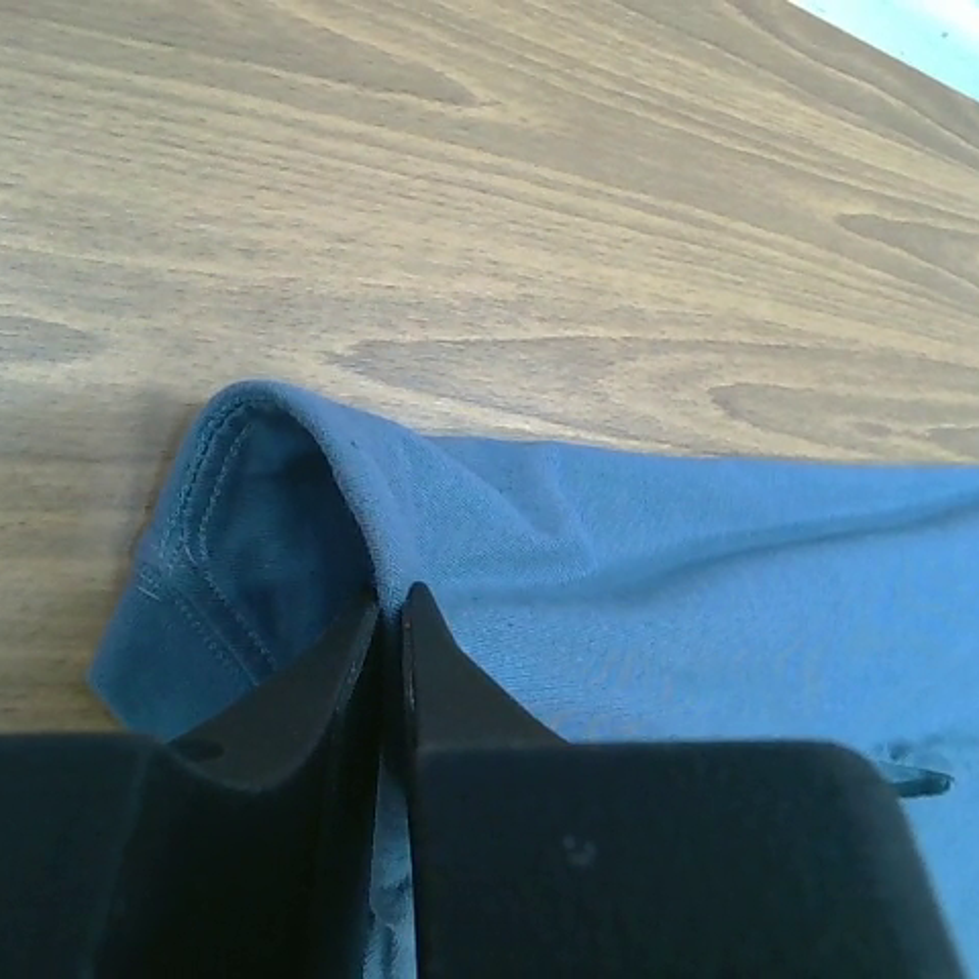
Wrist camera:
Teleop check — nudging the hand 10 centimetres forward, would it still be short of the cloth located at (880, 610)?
Nope.

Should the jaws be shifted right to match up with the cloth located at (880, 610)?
Yep.

